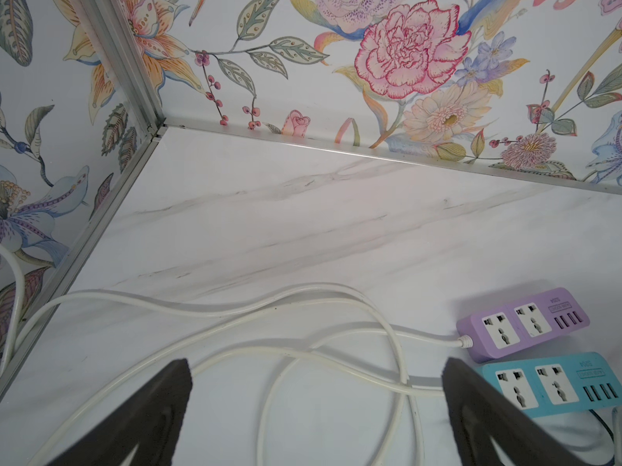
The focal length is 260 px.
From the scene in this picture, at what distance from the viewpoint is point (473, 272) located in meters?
0.373

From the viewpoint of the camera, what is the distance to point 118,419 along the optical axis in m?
0.069

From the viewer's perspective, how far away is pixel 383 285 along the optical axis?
0.350 meters

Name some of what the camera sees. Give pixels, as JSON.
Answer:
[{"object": "white cord", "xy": [438, 337]}]

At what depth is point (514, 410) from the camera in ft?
0.224

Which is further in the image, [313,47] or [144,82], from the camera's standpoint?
[144,82]

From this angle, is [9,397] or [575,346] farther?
[575,346]

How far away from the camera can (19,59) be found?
0.308 m

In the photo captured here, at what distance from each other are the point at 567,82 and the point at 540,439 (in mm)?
544

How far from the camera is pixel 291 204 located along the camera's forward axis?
40.8 centimetres

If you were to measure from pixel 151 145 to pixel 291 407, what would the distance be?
432 millimetres

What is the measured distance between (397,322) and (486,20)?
39.4cm

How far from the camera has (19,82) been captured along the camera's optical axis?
0.311m

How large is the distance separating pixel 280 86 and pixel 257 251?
27.0cm

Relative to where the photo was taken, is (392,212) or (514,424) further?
(392,212)

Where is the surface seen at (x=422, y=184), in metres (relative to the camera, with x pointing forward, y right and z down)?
(0.456, 0.197, -0.081)

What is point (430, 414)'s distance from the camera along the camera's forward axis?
0.279 m

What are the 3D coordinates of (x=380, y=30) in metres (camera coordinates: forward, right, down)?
(0.363, 0.098, -0.270)
